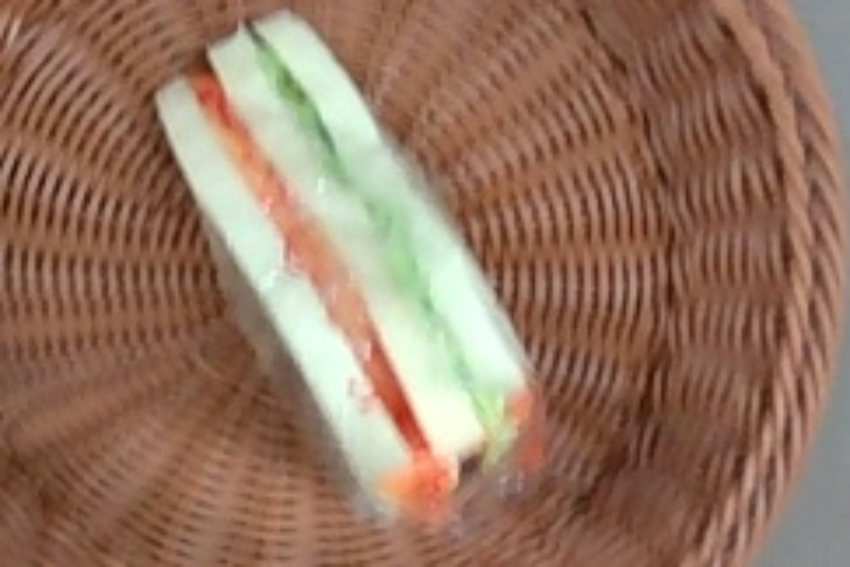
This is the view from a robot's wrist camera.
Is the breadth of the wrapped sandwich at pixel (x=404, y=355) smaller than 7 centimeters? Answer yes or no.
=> Yes
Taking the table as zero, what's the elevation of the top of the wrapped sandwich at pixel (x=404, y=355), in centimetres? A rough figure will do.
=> 13
